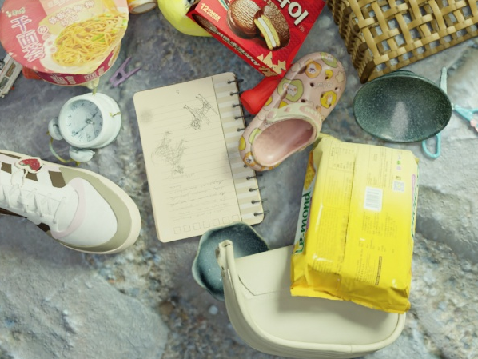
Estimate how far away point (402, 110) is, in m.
1.002
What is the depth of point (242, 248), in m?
1.002
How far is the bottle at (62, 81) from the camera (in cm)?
108.4
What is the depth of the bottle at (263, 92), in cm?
105.8
